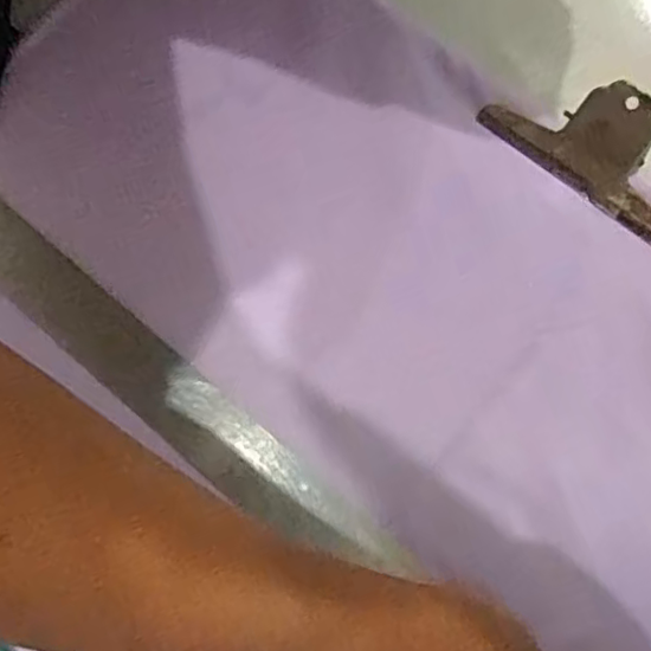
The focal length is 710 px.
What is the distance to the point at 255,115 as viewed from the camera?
449 mm

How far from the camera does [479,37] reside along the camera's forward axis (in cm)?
50.9

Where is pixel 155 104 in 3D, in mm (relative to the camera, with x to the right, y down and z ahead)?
(-105, -137, 452)

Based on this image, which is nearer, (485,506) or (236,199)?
(485,506)

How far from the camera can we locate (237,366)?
391 mm

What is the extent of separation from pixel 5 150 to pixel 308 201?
186mm

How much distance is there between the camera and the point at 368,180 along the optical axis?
1.402 ft

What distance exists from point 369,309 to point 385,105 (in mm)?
134

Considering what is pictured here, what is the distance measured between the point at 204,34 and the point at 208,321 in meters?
0.197

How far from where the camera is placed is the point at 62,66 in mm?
463

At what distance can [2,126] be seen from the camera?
449mm

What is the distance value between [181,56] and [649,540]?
39.4 centimetres

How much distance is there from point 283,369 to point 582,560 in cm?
18.5

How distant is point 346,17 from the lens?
46.3 cm

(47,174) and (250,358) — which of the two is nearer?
(250,358)

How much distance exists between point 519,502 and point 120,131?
32.0 cm

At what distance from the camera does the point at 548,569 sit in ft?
1.148

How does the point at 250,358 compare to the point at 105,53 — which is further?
the point at 105,53

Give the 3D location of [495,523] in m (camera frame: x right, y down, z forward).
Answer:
(0.088, 0.103, 0.360)

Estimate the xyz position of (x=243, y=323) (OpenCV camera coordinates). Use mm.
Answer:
(-46, -1, 400)

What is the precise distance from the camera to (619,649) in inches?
13.02
